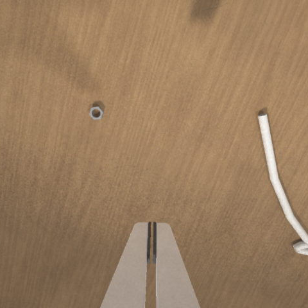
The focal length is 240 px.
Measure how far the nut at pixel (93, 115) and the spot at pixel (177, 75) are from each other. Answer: Around 7.3 cm.
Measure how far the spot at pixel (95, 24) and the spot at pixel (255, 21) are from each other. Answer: Around 11.8 cm.
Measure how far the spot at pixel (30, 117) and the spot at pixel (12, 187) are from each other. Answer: Around 6.6 cm.
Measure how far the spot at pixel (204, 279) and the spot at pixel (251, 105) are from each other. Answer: Around 17.7 cm.
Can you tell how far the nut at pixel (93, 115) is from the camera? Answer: Around 19.5 cm.
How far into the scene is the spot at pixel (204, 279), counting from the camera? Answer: Around 24.8 cm.
